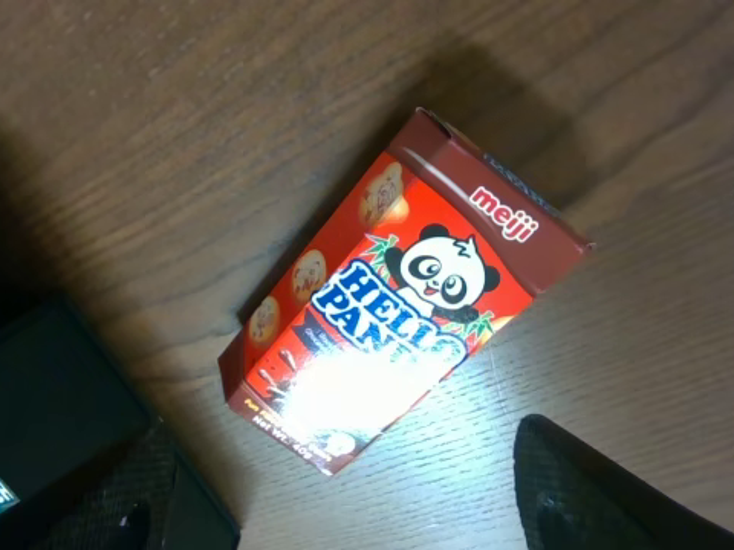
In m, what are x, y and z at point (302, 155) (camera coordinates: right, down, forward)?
(-0.027, -0.049, 0.200)

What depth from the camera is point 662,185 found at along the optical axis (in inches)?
7.63

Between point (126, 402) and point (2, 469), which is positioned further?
point (126, 402)

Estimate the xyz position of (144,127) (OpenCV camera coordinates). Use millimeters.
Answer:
(-93, -62, 201)

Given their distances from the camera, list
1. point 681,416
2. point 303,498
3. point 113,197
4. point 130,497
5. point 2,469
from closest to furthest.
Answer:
point 130,497 → point 2,469 → point 113,197 → point 681,416 → point 303,498

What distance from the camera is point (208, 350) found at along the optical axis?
244 millimetres

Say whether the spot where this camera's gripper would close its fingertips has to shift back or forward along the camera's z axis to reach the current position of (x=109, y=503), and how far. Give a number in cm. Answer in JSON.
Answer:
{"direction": "back", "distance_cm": 2.6}

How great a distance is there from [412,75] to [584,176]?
7.7 cm

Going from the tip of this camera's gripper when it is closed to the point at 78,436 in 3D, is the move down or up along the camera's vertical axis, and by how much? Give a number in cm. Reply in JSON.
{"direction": "down", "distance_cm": 3.9}

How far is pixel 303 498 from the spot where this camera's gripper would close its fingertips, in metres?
0.211

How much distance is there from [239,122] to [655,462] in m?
0.249

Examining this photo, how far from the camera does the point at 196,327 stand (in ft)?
0.786

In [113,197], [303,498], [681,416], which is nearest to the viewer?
[113,197]

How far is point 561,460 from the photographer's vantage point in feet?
0.256

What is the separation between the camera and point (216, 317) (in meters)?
0.236

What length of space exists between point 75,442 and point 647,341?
25.7 centimetres

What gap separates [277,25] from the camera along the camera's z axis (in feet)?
0.594

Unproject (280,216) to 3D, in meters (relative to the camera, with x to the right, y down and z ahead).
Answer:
(-0.038, -0.025, 0.212)

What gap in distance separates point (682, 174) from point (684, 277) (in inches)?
1.69

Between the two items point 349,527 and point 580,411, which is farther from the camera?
point 349,527

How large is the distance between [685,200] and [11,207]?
0.289m

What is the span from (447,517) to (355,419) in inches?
4.58

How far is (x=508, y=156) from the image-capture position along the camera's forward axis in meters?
0.194

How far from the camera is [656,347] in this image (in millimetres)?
222

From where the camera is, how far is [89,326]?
9.61 inches

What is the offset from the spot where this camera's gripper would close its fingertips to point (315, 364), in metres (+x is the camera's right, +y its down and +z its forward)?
(-0.014, 0.000, 0.098)
